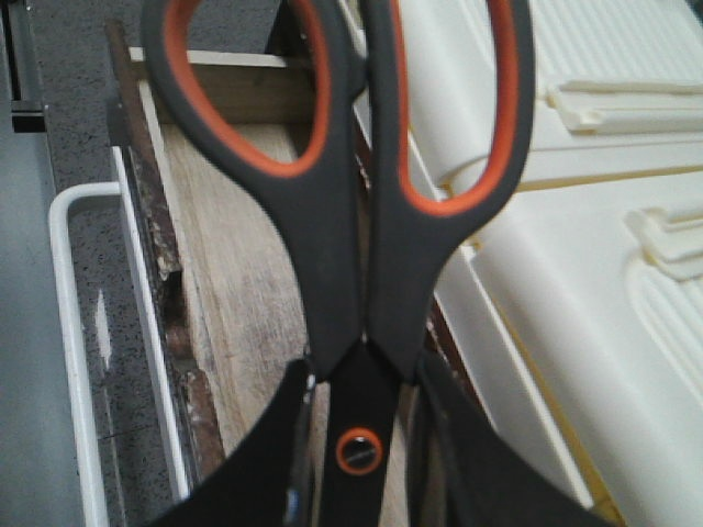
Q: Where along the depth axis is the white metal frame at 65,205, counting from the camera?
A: 23.0 centimeters
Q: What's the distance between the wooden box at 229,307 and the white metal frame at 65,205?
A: 8.7 centimeters
